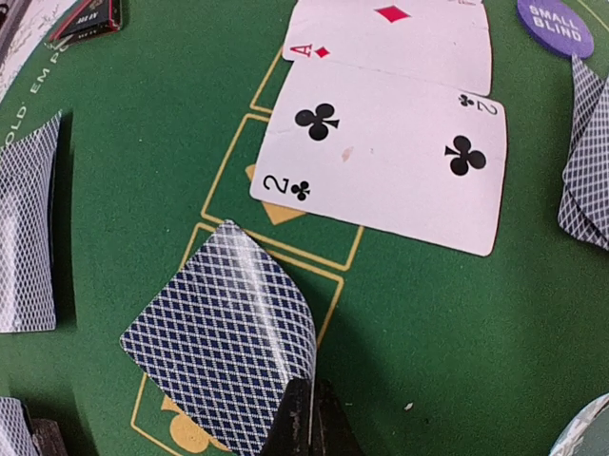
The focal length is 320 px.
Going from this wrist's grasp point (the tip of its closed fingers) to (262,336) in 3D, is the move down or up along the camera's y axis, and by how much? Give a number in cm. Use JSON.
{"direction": "up", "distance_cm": 1.8}

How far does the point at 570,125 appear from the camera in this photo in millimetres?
99

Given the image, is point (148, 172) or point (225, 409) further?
point (148, 172)

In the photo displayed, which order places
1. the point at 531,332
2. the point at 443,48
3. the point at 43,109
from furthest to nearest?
the point at 43,109 > the point at 443,48 > the point at 531,332

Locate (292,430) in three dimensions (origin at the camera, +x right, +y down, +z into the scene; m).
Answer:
(-0.003, 0.047, 0.064)

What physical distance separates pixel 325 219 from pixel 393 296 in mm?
33

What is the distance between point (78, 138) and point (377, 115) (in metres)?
0.14

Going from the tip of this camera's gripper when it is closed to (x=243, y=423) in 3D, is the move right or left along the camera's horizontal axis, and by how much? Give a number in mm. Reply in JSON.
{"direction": "left", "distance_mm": 22}

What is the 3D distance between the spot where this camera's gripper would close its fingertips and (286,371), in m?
0.01

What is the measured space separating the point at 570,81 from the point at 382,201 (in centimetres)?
11.2

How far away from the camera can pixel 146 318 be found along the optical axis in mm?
101

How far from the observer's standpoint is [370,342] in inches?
3.79

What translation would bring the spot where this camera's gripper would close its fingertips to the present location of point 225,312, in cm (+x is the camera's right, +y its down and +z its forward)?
(-2.7, -2.5, 0.6)

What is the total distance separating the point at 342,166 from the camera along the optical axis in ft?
0.35

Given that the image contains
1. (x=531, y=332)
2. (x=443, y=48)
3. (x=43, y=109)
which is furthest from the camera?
(x=43, y=109)

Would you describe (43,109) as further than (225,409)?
Yes

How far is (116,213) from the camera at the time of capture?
0.12m

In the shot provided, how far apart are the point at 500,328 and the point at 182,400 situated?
0.360 feet

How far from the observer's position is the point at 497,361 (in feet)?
0.29

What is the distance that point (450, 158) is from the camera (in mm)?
102

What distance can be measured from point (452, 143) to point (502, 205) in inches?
1.10

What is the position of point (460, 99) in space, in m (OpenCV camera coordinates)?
(0.058, -0.047, 0.106)

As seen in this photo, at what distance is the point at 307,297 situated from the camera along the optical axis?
0.10m

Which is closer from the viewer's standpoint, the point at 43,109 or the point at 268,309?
the point at 268,309

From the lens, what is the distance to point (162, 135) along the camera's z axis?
121 millimetres

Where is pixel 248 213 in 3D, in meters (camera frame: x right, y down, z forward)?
(-0.019, -0.004, 0.109)

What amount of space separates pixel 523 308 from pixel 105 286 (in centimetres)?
15.6
